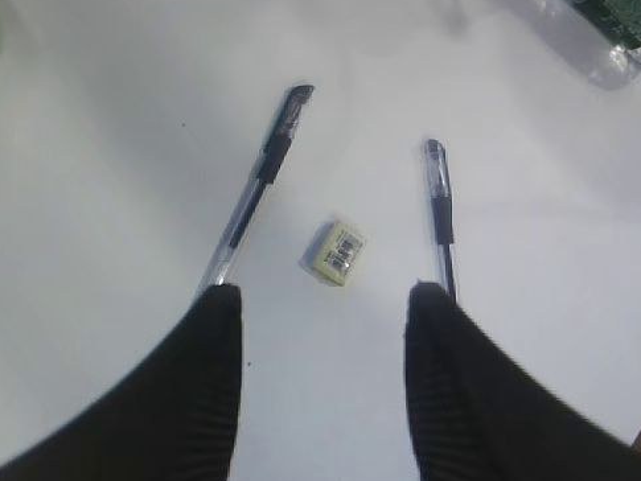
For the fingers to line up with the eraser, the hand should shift 11 mm right.
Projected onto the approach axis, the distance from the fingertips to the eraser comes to 226 mm.
